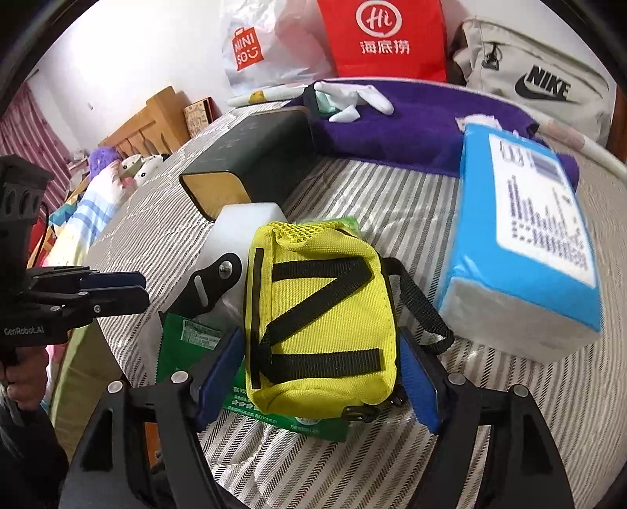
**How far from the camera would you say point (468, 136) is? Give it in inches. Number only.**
5.1

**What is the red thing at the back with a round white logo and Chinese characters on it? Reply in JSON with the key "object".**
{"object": "bag"}

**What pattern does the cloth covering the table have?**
Thin dark and light stripes

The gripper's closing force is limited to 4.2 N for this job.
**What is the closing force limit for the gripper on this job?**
The gripper's closing force is limited to 4.2 N.

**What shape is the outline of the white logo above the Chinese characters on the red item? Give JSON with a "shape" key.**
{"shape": "circle"}

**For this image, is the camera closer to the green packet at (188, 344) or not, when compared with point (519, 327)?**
nope

